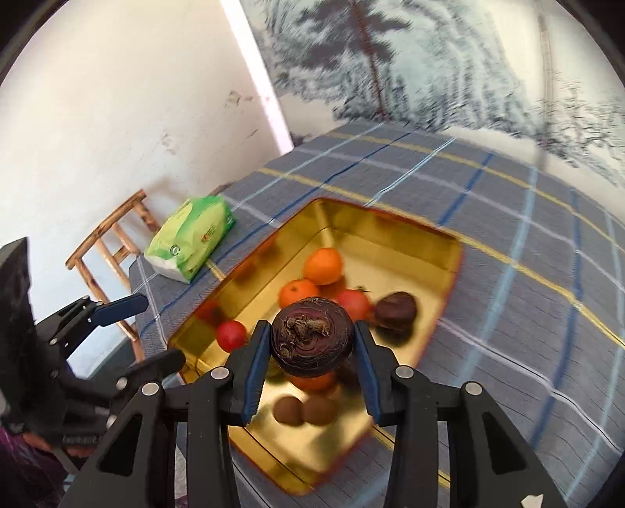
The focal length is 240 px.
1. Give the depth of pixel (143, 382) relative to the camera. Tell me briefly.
Approximately 4.1 inches.
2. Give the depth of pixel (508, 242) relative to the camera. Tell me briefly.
Approximately 8.7 inches.
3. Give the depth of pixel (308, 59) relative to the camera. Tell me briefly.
Approximately 23.8 inches.
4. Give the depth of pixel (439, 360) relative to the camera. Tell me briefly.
Approximately 6.6 inches.
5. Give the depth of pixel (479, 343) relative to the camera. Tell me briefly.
Approximately 6.5 inches.
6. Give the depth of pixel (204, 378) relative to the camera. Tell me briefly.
Approximately 2.9 inches.
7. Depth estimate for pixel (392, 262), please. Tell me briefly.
Maybe 9.7 inches.
